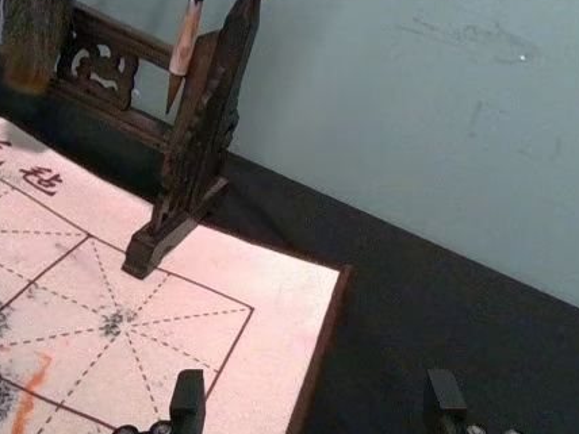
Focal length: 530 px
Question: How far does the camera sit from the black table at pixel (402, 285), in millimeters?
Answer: 353 millimeters

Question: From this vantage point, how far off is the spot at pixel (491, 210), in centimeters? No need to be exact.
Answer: 40 centimeters

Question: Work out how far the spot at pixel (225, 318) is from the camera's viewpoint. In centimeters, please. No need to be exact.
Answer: 28 centimeters

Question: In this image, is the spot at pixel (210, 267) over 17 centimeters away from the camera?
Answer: Yes

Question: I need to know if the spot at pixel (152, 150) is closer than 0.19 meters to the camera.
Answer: No

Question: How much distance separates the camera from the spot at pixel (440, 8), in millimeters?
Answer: 349 millimeters

